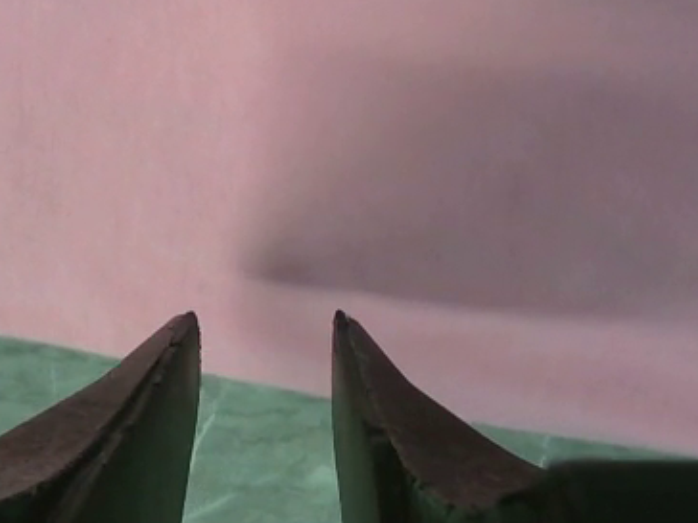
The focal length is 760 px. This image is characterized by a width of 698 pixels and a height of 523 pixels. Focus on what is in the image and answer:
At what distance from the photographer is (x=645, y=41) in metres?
0.139

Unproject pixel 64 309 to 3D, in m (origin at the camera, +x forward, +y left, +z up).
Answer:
(0.178, 0.069, -0.012)

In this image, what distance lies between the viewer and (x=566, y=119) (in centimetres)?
14.7

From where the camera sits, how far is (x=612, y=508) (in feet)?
0.111

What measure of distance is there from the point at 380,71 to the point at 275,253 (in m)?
0.047

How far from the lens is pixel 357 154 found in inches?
6.01

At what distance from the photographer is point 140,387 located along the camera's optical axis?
10.3 centimetres

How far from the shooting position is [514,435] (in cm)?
19.5

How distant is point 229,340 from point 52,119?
66 millimetres

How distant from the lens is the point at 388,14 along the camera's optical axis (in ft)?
0.449

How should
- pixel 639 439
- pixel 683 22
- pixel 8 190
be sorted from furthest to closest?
pixel 639 439 > pixel 8 190 > pixel 683 22

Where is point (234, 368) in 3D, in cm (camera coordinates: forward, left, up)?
(18.6, 2.8, -2.7)

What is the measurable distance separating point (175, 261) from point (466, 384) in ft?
0.248

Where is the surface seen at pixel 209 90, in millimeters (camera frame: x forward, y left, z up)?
(146, 27, 34)

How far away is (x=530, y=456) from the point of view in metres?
0.199

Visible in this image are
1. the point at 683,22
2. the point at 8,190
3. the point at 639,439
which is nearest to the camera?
the point at 683,22

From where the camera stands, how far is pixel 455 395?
18.8 centimetres

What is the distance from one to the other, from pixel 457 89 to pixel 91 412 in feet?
0.296

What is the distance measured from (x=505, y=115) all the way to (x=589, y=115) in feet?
0.052

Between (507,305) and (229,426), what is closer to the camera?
(507,305)

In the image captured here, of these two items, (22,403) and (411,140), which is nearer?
(411,140)

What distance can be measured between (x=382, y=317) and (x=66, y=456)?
10.5cm
